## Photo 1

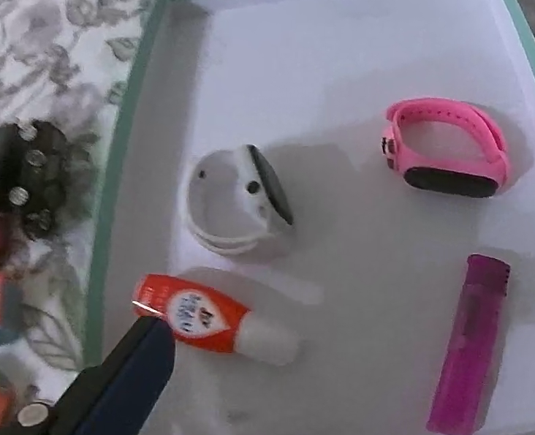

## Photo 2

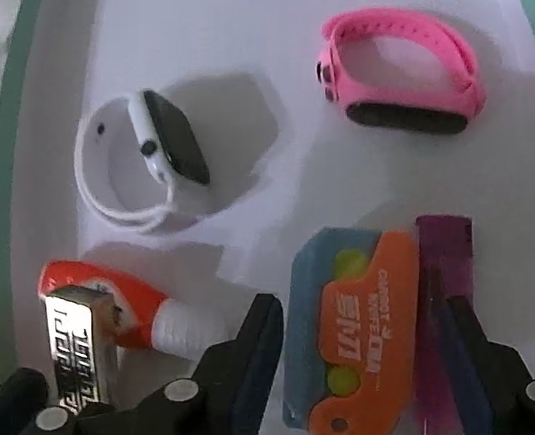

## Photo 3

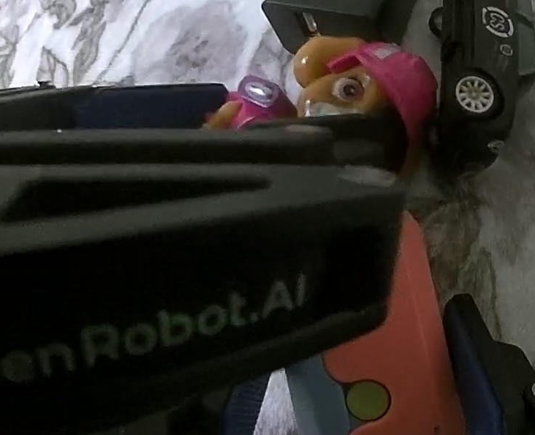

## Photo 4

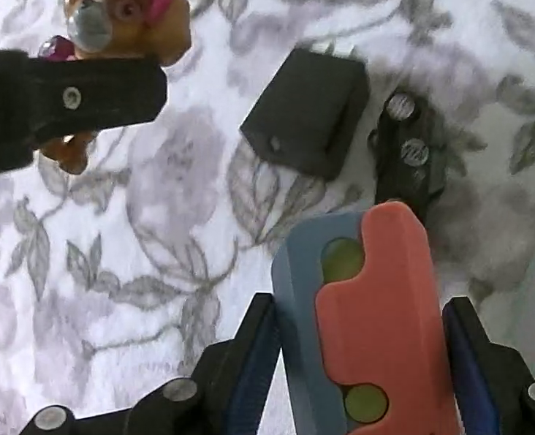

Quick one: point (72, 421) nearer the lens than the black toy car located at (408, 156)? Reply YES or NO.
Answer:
YES
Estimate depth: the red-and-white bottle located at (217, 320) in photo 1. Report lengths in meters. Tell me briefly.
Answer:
It's 0.183 m away.
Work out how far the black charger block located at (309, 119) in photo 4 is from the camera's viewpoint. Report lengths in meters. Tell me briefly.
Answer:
Roughly 0.180 m.
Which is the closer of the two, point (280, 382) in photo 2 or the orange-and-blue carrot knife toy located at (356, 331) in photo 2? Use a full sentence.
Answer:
The orange-and-blue carrot knife toy located at (356, 331) in photo 2 is nearer.
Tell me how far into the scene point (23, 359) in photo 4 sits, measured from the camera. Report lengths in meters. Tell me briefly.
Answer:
I'd estimate 0.225 m.
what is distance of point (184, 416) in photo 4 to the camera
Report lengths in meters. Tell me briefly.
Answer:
That's 0.077 m.
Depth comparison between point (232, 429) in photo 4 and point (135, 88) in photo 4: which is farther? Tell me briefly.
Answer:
point (135, 88) in photo 4
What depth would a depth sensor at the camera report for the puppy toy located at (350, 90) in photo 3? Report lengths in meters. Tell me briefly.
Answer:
About 0.111 m from the camera.
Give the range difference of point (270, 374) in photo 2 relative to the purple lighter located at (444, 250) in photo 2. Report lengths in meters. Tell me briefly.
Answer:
-0.036 m.
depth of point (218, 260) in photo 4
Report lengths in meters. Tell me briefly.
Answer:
Its depth is about 0.204 m.
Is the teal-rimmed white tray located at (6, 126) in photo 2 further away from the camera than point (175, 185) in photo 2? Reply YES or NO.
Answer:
YES
